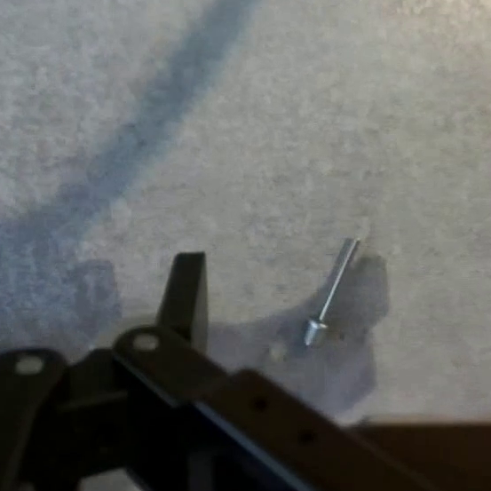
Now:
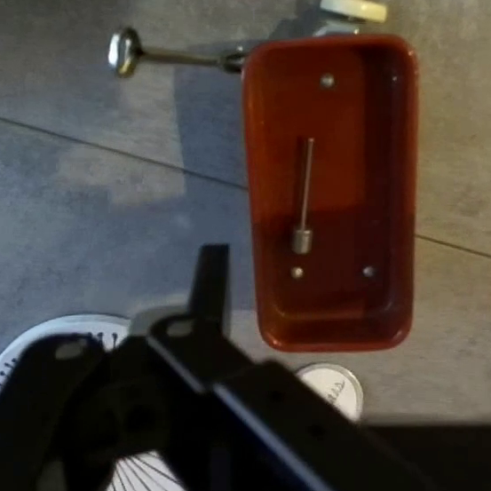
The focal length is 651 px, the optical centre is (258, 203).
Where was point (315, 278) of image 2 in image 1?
out of view
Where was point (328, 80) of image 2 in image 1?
out of view
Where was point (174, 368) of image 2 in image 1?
on the gripper
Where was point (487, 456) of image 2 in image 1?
on the gripper
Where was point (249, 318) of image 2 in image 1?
out of view
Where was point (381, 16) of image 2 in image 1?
out of view
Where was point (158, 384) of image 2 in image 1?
on the gripper
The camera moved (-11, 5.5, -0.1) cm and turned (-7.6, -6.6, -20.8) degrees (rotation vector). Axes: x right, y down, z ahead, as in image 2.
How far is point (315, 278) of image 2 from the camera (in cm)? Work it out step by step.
Same point in image 1: out of view, so can't triangulate
Depth ≈ 22.0 cm
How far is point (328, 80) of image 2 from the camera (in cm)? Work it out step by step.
Same point in image 1: out of view, so can't triangulate
Depth ≈ 20.0 cm
